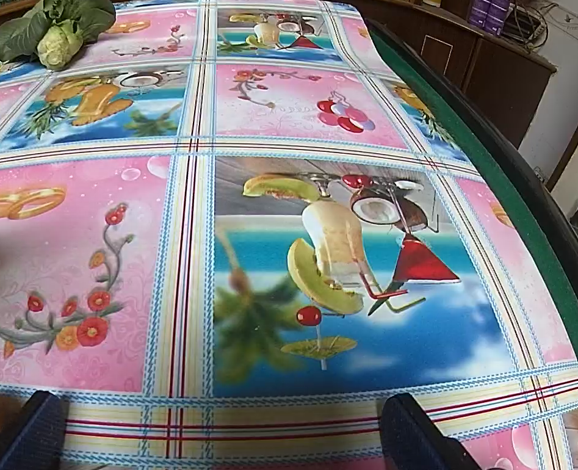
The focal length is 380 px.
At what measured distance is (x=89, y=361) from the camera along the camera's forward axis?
0.106 m

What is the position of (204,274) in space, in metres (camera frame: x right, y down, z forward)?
(-0.032, 0.015, 0.138)

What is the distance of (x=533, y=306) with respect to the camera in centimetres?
15.6

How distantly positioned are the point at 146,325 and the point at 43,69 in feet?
1.036

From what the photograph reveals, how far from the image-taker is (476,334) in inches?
5.48

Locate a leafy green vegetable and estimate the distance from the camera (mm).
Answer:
[55,33], 259 mm

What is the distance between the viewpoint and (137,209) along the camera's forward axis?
0.518ft

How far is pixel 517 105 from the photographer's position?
116.3 centimetres

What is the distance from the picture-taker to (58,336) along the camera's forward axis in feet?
0.360

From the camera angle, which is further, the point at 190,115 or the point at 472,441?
the point at 190,115

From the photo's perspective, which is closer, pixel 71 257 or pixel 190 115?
pixel 71 257

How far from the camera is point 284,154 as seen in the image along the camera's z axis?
0.202 meters

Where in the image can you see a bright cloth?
[177, 268]

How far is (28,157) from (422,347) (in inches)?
8.80

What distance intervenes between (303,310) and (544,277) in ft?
0.472

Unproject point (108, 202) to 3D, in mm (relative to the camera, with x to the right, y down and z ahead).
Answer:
(-82, -17, 158)

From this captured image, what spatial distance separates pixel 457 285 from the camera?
156 mm

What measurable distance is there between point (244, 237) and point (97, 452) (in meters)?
0.100
